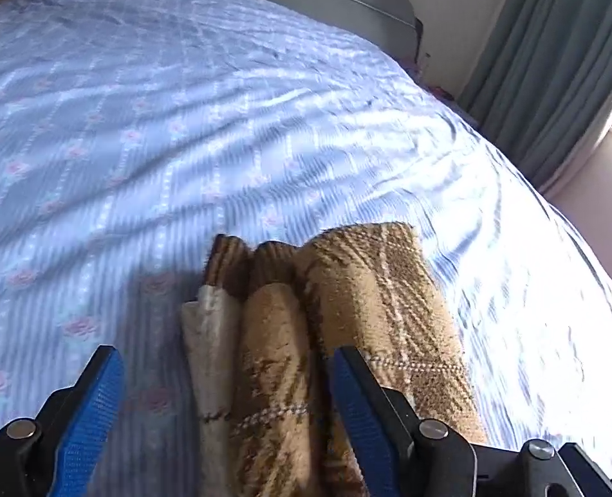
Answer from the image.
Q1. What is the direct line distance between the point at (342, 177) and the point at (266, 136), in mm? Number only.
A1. 117

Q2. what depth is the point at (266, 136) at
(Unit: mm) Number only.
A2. 521

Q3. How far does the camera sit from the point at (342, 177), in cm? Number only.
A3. 51

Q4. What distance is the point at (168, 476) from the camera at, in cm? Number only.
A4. 19

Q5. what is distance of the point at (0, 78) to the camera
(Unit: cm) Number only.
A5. 40

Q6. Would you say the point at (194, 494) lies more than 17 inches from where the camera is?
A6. no

